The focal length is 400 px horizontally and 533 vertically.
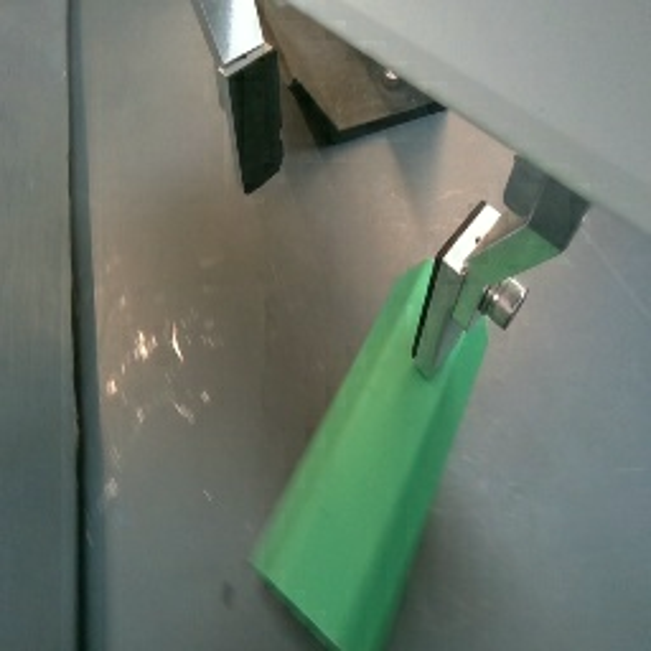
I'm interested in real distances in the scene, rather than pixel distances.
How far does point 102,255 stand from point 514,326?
0.20 m

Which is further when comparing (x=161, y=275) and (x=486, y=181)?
(x=486, y=181)

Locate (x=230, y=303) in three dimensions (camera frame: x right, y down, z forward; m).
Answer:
(-0.041, -0.008, 0.187)

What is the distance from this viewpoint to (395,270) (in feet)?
0.64

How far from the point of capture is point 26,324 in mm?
157

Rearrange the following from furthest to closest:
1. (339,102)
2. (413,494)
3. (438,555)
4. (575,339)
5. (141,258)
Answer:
(339,102) → (141,258) → (575,339) → (438,555) → (413,494)

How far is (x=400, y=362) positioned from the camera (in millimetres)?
134

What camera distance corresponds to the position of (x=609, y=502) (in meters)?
0.15

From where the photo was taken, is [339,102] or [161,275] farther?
[339,102]

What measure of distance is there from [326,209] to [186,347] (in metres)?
0.09

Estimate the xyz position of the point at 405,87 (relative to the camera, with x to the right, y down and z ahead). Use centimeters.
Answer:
(5.5, -11.3, 25.0)

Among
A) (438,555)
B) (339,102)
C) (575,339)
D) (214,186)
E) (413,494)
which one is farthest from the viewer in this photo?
(339,102)

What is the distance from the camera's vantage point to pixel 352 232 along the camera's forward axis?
0.21 metres

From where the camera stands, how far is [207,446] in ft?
0.52

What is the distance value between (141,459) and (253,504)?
1.86 inches

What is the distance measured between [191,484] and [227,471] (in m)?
0.01

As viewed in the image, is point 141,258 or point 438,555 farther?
point 141,258

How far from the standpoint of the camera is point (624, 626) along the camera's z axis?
5.13 inches

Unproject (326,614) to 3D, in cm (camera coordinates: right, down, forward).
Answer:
(0.2, 5.5, 10.1)

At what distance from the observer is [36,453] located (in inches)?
5.45

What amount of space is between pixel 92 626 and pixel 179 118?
209mm

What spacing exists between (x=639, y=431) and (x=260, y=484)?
0.15 metres

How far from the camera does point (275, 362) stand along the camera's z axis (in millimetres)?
174
